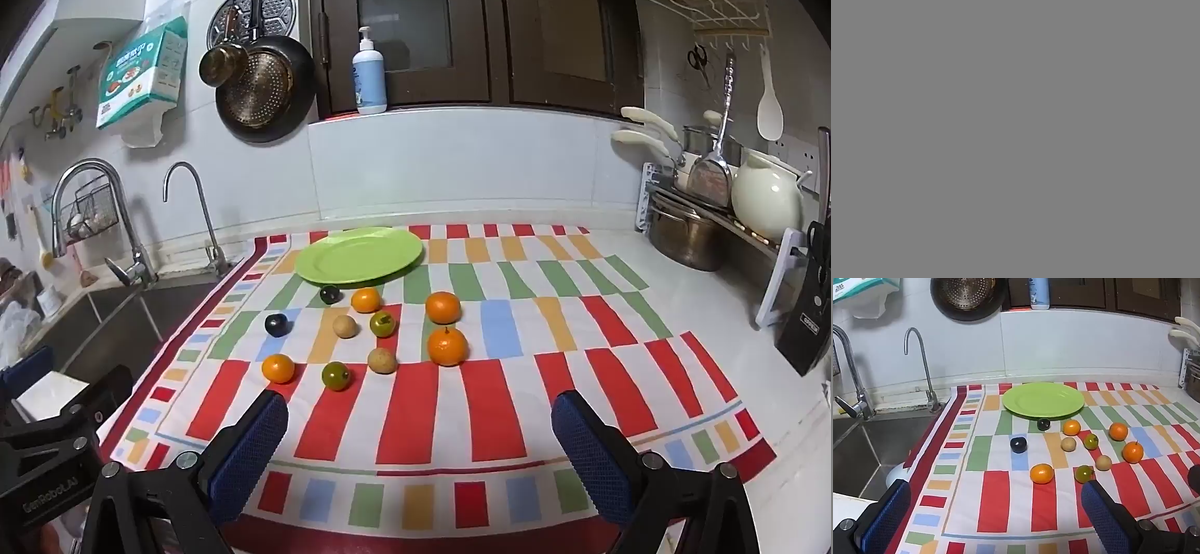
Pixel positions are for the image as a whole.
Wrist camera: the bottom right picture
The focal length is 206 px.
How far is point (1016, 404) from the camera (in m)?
0.524
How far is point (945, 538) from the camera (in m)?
0.230
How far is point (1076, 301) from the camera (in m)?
0.562
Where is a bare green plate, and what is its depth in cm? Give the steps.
Location: (1043, 400)
Edge pixels: (1001, 401), (1084, 401)
Span in pixels = 1084 - 1001 = 83 px
Real span ~ 21.7 cm
Depth = focal length * real span / span in pixels = 206 * 21.7 / 83 = 53.9 cm
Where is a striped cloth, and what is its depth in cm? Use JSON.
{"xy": [995, 497], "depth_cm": 28.8}
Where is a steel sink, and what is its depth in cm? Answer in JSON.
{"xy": [841, 450], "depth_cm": 51.4}
